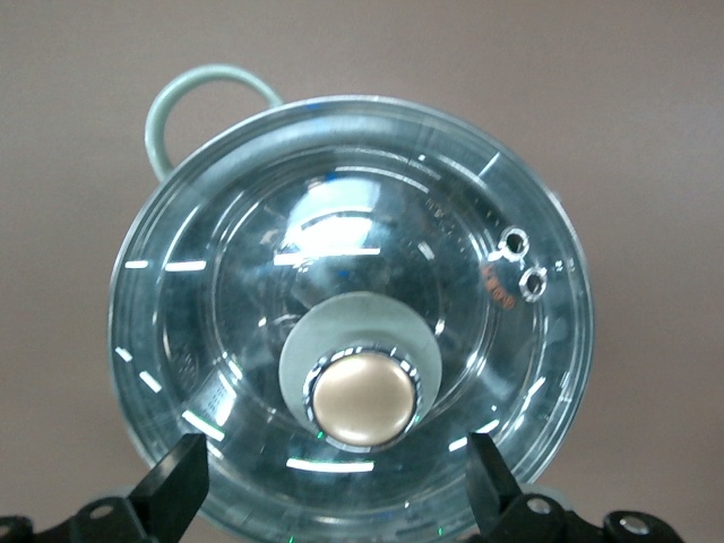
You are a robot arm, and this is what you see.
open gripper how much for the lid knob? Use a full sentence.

The real width of the lid knob is roughly 1.5 in.

